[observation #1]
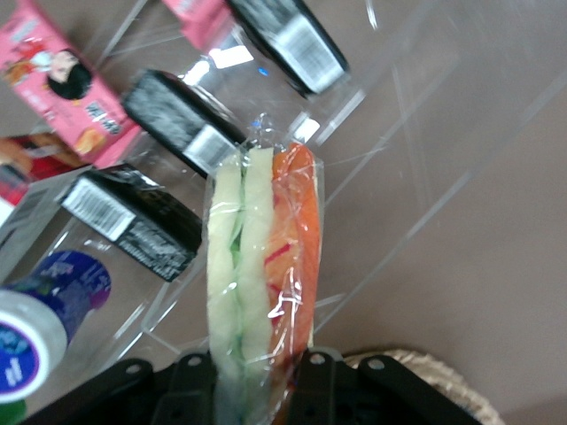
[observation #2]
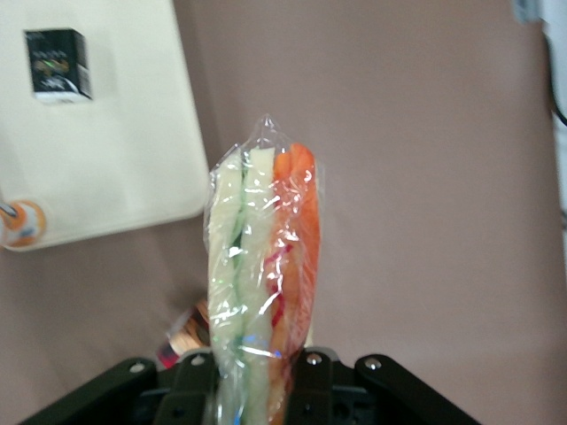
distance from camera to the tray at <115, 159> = 0.410 m
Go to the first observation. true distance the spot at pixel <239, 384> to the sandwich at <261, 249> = 0.045 m
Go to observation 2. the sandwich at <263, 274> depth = 0.120 m
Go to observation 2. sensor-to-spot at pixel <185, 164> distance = 0.414 m
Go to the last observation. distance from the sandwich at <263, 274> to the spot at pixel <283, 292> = 0.010 m
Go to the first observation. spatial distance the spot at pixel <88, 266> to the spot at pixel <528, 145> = 0.396 m
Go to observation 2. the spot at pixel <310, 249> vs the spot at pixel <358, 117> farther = The spot at pixel <358, 117>
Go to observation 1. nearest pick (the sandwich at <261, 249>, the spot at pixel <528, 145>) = The sandwich at <261, 249>
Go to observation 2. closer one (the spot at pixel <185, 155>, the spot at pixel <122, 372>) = The spot at pixel <122, 372>
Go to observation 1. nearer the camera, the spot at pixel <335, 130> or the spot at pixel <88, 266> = The spot at pixel <88, 266>
